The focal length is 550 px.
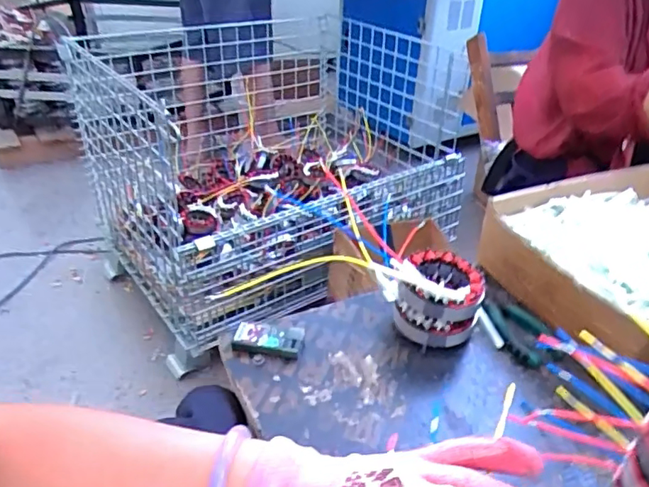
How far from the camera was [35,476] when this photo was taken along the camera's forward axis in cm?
33.8

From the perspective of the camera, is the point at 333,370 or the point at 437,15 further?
the point at 437,15

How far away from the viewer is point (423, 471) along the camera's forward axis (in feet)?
1.000

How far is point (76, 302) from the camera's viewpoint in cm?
148.8

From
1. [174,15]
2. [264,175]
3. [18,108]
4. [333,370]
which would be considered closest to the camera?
[333,370]

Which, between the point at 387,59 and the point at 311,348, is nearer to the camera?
the point at 311,348

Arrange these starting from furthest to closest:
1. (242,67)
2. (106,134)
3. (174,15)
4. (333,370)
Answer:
(174,15) > (242,67) > (106,134) > (333,370)

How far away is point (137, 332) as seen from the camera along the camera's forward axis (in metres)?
1.389

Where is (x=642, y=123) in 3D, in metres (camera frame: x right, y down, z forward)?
(0.469, -0.178, 0.787)

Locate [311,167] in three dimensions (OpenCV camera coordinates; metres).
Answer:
(-0.033, -0.203, 1.479)

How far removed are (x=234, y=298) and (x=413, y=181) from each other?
0.521 meters

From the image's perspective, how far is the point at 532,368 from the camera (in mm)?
539

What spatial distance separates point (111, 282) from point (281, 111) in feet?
2.367

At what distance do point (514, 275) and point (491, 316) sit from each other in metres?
0.065

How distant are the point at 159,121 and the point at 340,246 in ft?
1.666

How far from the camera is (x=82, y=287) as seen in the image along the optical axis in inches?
60.33

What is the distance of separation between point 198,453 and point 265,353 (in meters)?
0.195

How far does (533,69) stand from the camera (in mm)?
1046

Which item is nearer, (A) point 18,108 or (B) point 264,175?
(B) point 264,175

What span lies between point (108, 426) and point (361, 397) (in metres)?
0.221

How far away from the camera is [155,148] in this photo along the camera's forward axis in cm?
130.6

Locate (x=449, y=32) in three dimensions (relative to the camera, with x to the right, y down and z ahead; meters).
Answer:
(0.425, -0.717, 1.856)

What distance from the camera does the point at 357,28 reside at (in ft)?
5.015
